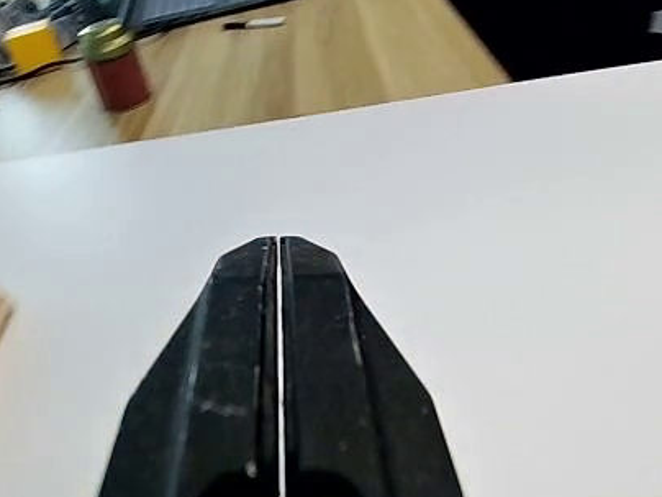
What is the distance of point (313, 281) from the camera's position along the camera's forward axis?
2.99 inches

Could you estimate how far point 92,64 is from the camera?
1.500 ft

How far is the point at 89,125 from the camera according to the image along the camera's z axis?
47.7cm

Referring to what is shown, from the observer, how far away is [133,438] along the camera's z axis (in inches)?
2.26

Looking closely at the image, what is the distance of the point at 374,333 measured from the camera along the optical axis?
6.9 centimetres

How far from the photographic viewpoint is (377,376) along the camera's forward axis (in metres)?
0.06

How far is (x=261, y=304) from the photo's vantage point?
7.0 centimetres

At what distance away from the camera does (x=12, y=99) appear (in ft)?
1.79
